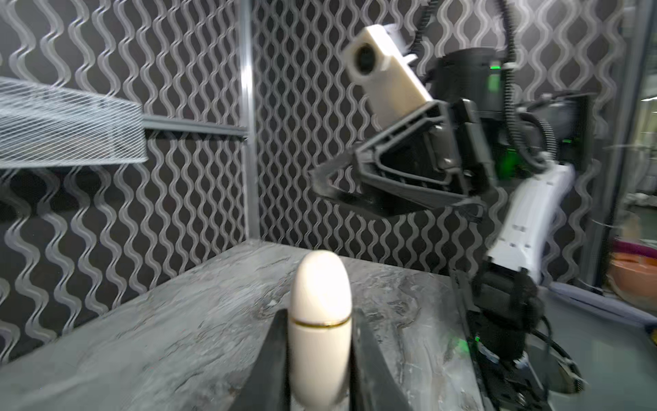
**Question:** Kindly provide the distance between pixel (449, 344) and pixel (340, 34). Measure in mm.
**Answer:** It's about 795 mm.

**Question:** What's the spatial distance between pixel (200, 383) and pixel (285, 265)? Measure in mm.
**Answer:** My estimate is 374 mm.

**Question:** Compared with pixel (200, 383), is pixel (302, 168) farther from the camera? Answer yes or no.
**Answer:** yes

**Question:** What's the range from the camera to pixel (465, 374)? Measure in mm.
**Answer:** Roughly 367 mm.

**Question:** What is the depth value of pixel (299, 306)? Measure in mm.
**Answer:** Around 73 mm.

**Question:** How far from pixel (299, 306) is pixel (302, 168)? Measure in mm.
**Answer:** Just about 782 mm.

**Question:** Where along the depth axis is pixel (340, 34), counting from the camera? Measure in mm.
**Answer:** Its depth is about 712 mm.

